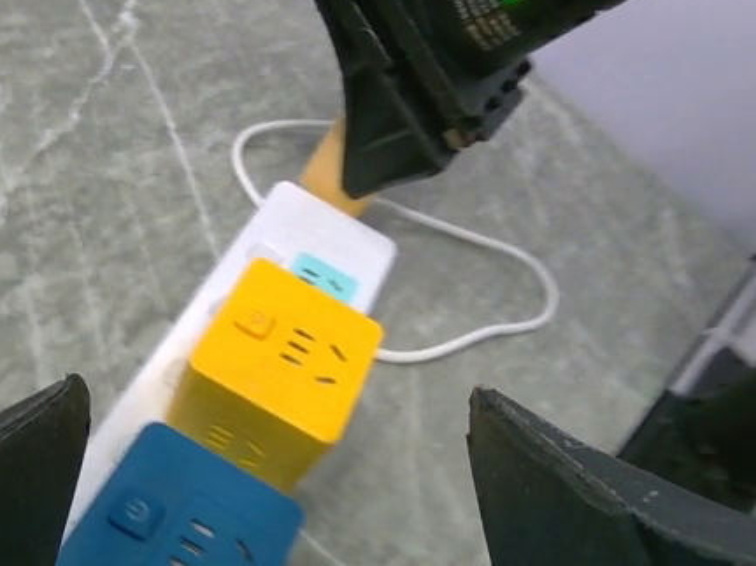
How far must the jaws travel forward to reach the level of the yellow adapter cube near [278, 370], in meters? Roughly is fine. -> Looks like 0.06 meters.
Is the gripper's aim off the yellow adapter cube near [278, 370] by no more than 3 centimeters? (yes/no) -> no
